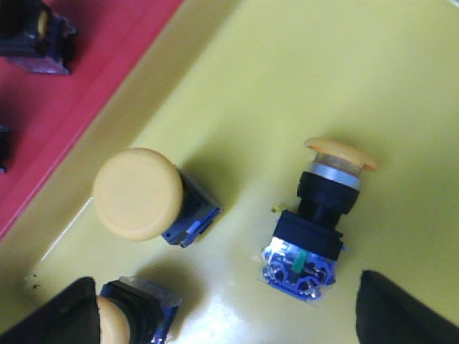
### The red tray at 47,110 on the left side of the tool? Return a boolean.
true

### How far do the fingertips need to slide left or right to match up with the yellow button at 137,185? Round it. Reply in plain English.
In the left-right direction, the yellow button at 137,185 is displaced from the claw by 0.04 m left.

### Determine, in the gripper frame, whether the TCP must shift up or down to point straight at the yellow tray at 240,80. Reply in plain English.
To aim directly at the yellow tray at 240,80, the end effector must shift, in its own frame, up.

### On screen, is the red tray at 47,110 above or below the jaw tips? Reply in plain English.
The red tray at 47,110 appears above the jaw tips in the photo.

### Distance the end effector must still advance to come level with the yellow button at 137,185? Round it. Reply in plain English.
The remaining forward travel before the fingers are even with the yellow button at 137,185 is 0.06 m.

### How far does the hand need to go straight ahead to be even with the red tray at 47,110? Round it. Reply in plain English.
The remaining forward travel before the fingers are even with the red tray at 47,110 is 0.17 m.

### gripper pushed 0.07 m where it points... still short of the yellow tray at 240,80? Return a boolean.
true

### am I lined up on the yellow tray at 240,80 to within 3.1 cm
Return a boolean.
false

